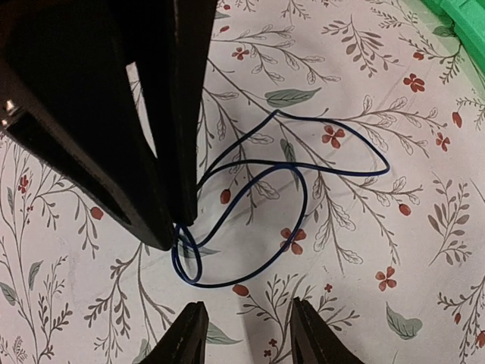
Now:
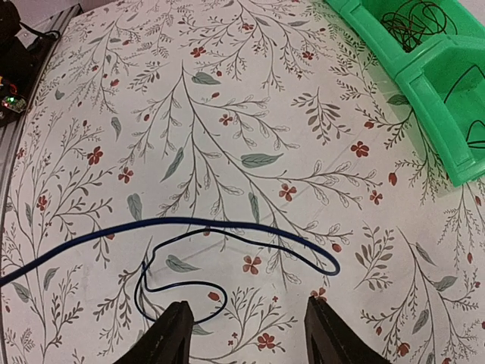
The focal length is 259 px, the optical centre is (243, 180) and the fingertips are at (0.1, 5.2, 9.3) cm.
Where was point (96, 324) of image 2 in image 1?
[89, 331]
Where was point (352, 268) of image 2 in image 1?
[426, 236]
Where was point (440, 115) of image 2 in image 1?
out of view
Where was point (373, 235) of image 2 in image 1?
[446, 191]
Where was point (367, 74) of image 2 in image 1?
[403, 4]
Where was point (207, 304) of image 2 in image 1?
[231, 302]
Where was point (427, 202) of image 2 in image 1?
out of view
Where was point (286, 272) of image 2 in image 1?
[341, 248]
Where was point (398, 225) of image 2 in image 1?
[471, 177]
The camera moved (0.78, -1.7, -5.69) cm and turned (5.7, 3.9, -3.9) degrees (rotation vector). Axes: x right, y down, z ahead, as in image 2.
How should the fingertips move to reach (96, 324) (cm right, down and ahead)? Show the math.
Match in image 1: (89, 331)
Lens distortion: significant, but it mostly cancels in the depth
Corrected for the turn = (89, 331) rotated by (-5.7, -3.9, 3.9) degrees = (40, 363)
Parallax in x = 40 − 96 = -56 px
Pixels from centre = 40 − 243 = -203 px
Depth = (focal length × move right − pixels from centre × move ahead) ÷ parallax = (259 × 0.78 − (-203) × (-5.69)) ÷ (-56) = (202.02 − 1155.07) ÷ (-56) = -953.05 ÷ (-56) = 17.0 cm
Right of the camera ≈ -12.3 cm
Down from the camera ≈ 12.1 cm
Offset = (right, down, depth) − fingertips = (-12.3, 12.1, 17.0) − (0.1, 5.2, 9.3) = (-12.4, 6.9, 7.7) cm
If I closed now, would that point be between the fingertips? no
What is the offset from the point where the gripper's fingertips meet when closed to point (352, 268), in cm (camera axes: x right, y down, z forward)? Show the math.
Match in image 1: (426, 236)
Lens distortion: too large to triangulate
Estimated depth ≈ 17.4 cm
Right of the camera ≈ 8.2 cm
Down from the camera ≈ 6.6 cm
Offset = (right, down, depth) − fingertips = (8.2, 6.6, 17.4) − (0.1, 5.2, 9.3) = (8.1, 1.4, 8.1) cm
If I closed now, would that point be between the fingertips? no
